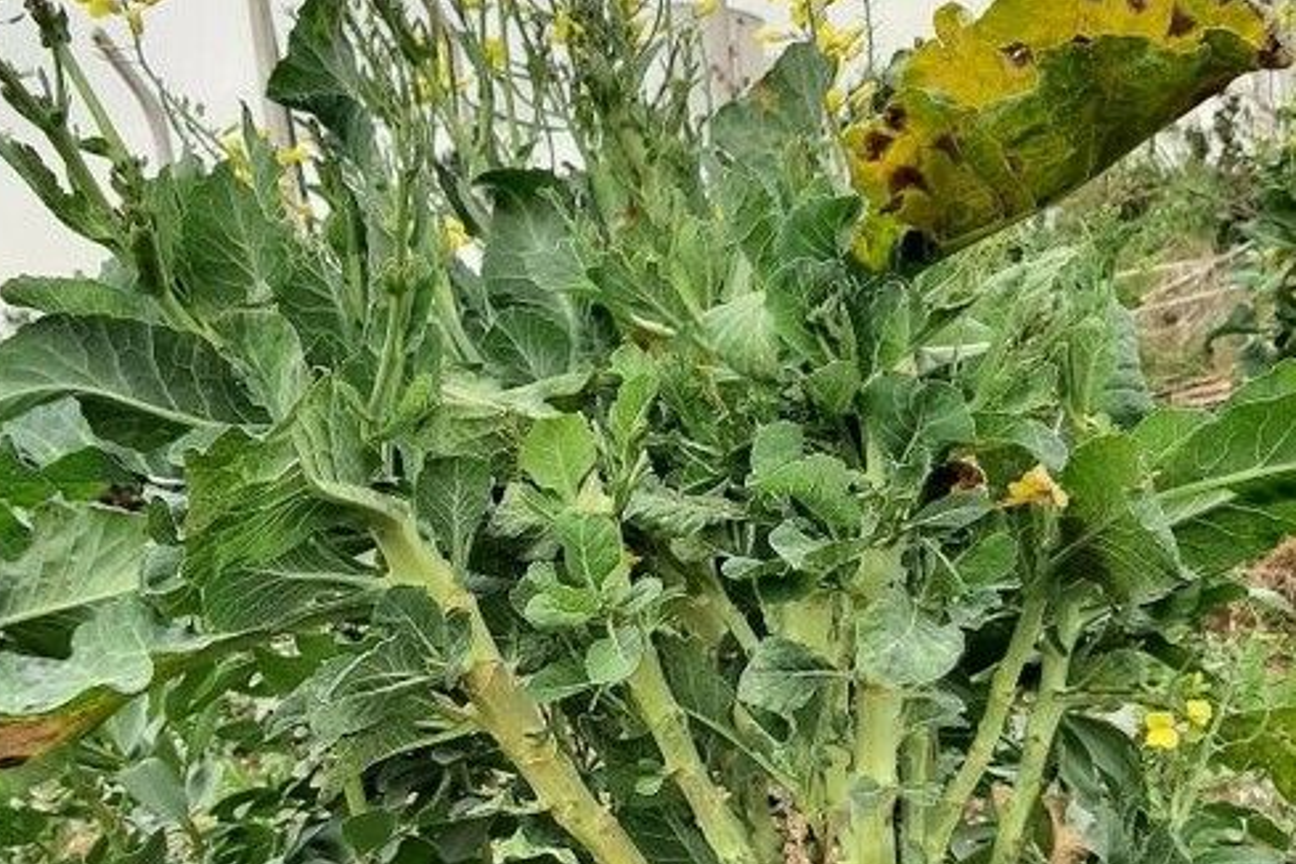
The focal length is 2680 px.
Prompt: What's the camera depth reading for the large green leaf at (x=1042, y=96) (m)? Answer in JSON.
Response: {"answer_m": 1.63}

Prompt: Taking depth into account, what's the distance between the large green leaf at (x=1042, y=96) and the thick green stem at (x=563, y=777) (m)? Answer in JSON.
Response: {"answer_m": 0.52}

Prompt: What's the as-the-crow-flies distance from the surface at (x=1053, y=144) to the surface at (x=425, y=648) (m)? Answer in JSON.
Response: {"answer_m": 0.50}

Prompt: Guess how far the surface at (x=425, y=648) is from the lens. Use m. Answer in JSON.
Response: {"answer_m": 1.65}

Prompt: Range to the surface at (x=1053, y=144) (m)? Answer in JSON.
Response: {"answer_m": 1.66}

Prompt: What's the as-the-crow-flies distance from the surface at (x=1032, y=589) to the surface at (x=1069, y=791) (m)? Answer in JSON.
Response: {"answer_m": 0.22}

